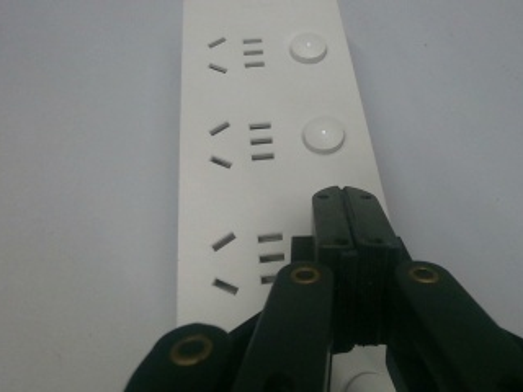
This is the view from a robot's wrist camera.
Query: The round button: how wide?
Result: 1.4 centimetres.
